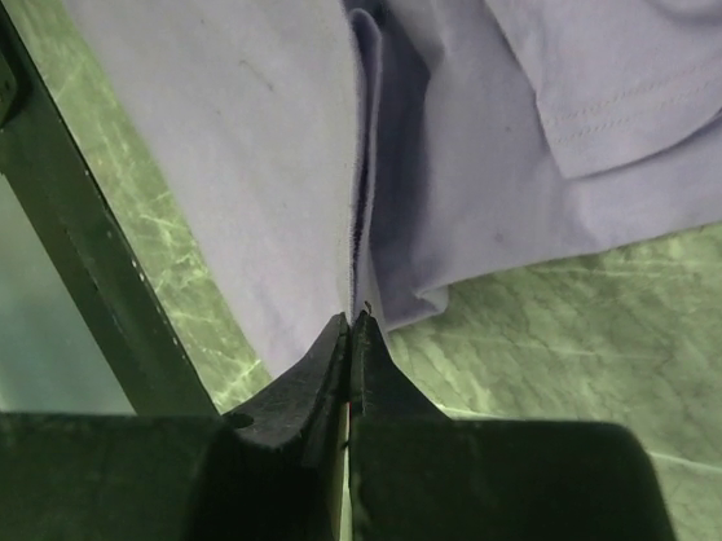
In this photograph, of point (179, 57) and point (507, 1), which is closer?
point (507, 1)

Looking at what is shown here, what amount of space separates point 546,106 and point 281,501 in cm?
15.4

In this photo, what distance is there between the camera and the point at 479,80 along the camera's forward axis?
6.73 inches

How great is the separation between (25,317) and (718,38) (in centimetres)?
61.3

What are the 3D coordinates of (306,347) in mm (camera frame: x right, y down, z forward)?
(-29, 41, 272)

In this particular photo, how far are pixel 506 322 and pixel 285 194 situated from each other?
0.388 feet

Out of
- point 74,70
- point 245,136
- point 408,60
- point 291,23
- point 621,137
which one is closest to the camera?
point 621,137

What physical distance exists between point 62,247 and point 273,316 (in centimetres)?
24.9

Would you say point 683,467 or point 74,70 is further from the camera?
point 74,70

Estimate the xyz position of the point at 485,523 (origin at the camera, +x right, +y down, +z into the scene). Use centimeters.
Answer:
(0.7, 1.5, 3.0)

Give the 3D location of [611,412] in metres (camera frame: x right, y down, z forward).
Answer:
(0.100, 0.057, 0.200)

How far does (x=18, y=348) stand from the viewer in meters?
0.58

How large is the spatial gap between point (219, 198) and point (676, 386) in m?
0.23

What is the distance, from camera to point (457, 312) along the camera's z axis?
0.742 feet

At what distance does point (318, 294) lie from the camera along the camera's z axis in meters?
0.25

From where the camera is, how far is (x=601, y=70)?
156 mm

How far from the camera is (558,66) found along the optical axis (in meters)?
0.16

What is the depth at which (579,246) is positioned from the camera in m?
0.18

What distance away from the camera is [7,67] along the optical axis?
36.7cm

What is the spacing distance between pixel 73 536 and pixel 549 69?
0.17 meters

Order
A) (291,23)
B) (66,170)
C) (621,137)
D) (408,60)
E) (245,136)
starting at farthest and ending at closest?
(66,170) > (245,136) > (291,23) > (408,60) > (621,137)

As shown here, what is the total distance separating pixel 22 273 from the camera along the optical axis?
495mm

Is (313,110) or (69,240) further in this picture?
(69,240)
